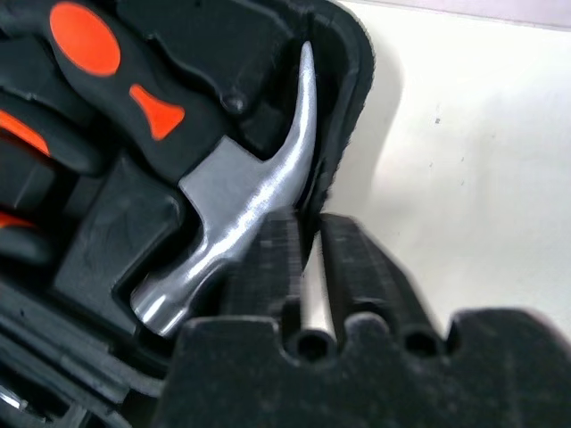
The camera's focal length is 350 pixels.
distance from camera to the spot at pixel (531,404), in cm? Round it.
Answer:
approximately 5 centimeters
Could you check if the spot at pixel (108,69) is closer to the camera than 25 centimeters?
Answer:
yes
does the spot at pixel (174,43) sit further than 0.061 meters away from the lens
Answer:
yes
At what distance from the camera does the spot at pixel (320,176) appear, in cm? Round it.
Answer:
approximately 13 centimeters
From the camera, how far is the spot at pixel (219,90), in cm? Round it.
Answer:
approximately 13 centimeters
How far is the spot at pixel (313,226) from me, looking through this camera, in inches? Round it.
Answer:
approximately 5 inches
